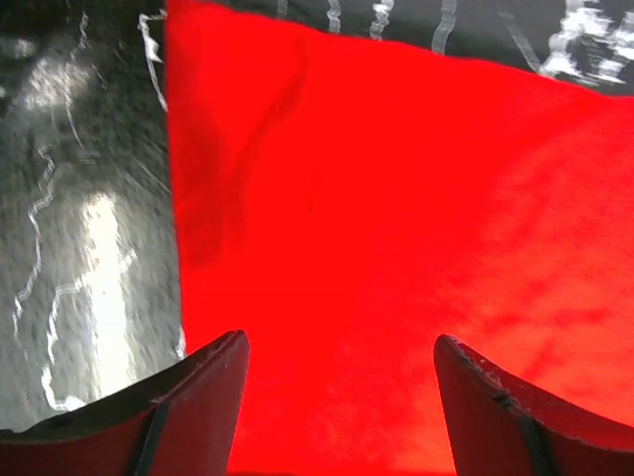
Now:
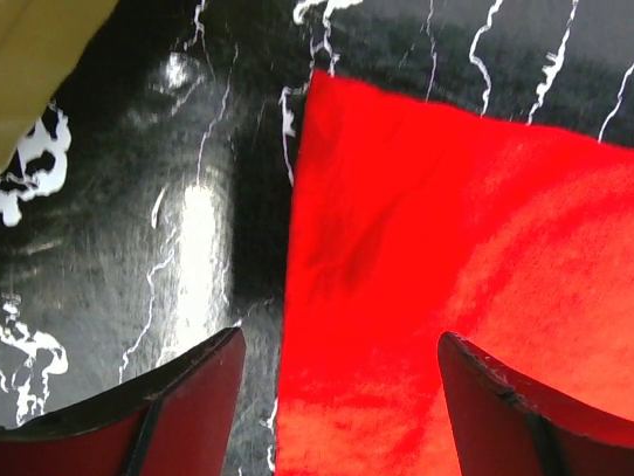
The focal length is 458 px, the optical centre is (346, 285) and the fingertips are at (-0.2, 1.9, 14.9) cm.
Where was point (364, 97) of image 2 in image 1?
[219, 18]
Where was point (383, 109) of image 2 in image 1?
[239, 29]
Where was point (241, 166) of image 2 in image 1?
[111, 95]
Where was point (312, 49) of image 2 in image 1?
out of view
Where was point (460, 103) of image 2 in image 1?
[307, 20]
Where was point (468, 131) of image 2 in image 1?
[319, 47]
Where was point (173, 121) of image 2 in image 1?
[33, 49]
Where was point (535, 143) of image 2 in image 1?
[380, 56]
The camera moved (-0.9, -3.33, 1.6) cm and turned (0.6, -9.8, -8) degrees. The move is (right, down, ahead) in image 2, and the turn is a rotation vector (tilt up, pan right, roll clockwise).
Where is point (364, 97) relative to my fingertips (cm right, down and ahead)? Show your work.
Match in image 1: (219, 18)
Lens distortion: small
Corrected for the turn = (219, 18) rotated by (-0.6, 9.8, 8) degrees = (337, 22)
Shift in y = 22 - 97 = -75 px
Pixels from centre = 22 - 285 = -263 px
Depth = (focal length × move down - pixels from centre × move ahead) / shift = (458 × (-3.33) - (-263) × 1.6) / (-75) = (-1525.14 - (-420.8)) / (-75) = -1104.34 / (-75) = 14.7 cm
Right of the camera = (x - centre x) × depth / focal length = (364 - 346) × 14.7 / 458 = 0.6 cm
Down from the camera = (y - centre y) × depth / focal length = (97 - 285) × 14.7 / 458 = -6.0 cm
Offset = (right, down, depth) - fingertips = (0.6, -6.0, 14.7) - (-0.2, 1.9, 14.9) = (0.8, -7.9, -0.2) cm
Would closing now pinch that exact spot? no
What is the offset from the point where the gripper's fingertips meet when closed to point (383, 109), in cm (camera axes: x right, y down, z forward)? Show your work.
Match in image 1: (239, 29)
Lens distortion: small
Corrected for the turn = (239, 29) rotated by (-0.6, 9.8, 8) degrees = (354, 33)
Shift in y = 33 - 109 = -76 px
Pixels from centre = 33 - 285 = -252 px
Depth = (focal length × move down - pixels from centre × move ahead) / shift = (458 × (-3.33) - (-252) × 1.6) / (-76) = (-1525.14 - (-403.2)) / (-76) = -1121.94 / (-76) = 14.8 cm
Right of the camera = (x - centre x) × depth / focal length = (383 - 346) × 14.8 / 458 = 1.2 cm
Down from the camera = (y - centre y) × depth / focal length = (109 - 285) × 14.8 / 458 = -5.7 cm
Offset = (right, down, depth) - fingertips = (1.2, -5.7, 14.8) - (-0.2, 1.9, 14.9) = (1.4, -7.6, -0.1) cm
Would closing now pinch that exact spot? no
